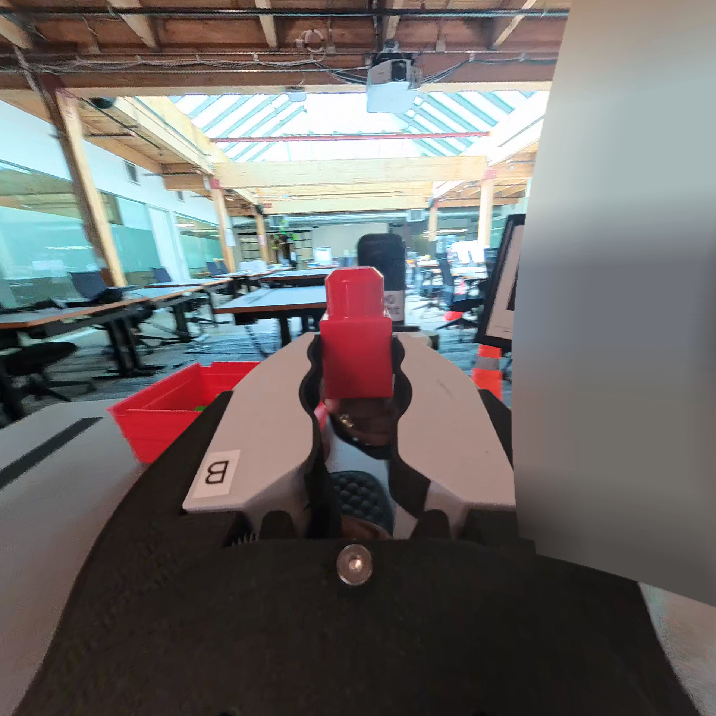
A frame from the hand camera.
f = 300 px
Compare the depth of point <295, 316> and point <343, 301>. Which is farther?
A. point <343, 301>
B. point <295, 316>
B.
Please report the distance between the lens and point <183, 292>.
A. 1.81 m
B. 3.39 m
B.
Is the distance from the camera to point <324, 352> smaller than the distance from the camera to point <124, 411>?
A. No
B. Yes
B.
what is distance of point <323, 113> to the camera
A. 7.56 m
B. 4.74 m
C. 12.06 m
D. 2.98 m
B.
